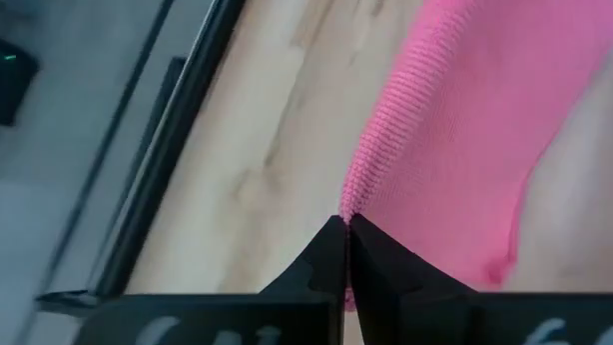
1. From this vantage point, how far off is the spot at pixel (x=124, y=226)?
0.31 metres
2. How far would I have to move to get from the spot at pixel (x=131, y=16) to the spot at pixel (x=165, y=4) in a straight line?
0.25 metres
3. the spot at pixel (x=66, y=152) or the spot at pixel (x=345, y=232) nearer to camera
the spot at pixel (x=345, y=232)
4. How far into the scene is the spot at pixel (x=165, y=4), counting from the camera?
1.78 metres
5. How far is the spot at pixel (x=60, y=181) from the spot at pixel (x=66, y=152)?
0.16 metres
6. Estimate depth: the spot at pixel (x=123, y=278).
0.31 metres
